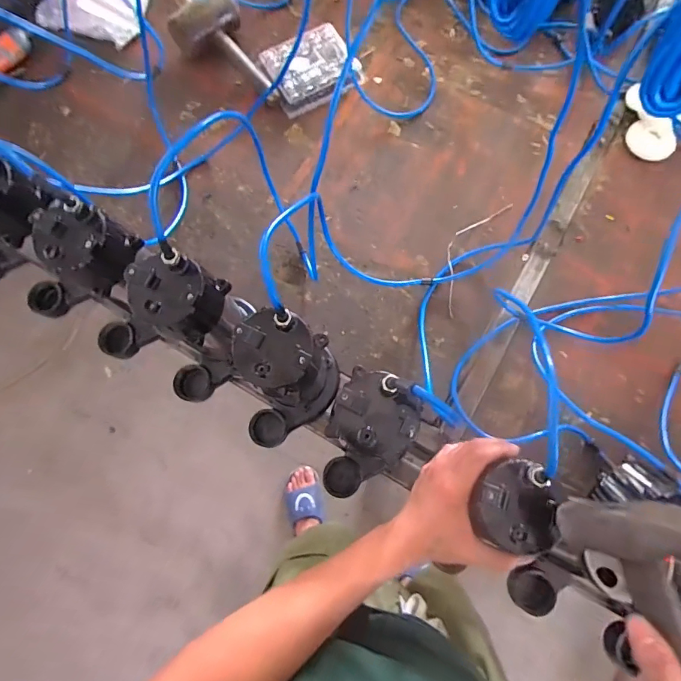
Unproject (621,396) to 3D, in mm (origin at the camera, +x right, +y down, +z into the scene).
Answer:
(430, 86, 650)

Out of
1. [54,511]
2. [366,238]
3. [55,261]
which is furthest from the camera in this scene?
[54,511]

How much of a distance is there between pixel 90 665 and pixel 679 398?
5.466 ft

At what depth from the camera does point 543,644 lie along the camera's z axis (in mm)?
1336

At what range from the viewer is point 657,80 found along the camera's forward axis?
35.0cm

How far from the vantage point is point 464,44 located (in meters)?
0.853

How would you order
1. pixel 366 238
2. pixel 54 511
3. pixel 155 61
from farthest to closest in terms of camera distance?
pixel 54 511, pixel 155 61, pixel 366 238

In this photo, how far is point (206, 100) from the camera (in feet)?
2.746

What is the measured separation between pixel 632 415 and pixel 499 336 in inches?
8.88

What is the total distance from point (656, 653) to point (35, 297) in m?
0.853

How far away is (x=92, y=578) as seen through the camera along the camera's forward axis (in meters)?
1.349

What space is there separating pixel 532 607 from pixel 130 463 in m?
1.258

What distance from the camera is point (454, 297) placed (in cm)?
70.8

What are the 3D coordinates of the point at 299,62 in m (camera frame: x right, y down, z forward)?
(-0.078, -0.528, 0.806)

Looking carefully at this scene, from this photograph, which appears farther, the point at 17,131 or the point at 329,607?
the point at 17,131

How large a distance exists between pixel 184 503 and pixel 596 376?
4.232 ft

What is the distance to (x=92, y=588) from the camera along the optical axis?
134.1 cm

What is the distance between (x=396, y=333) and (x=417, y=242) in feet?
0.559

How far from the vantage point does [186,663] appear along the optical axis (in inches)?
13.96

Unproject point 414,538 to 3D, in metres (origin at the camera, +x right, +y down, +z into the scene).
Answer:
(0.075, 0.200, 0.428)

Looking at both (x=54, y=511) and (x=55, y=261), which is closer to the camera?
(x=55, y=261)

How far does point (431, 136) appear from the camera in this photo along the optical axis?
790mm

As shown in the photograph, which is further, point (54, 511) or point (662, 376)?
point (54, 511)
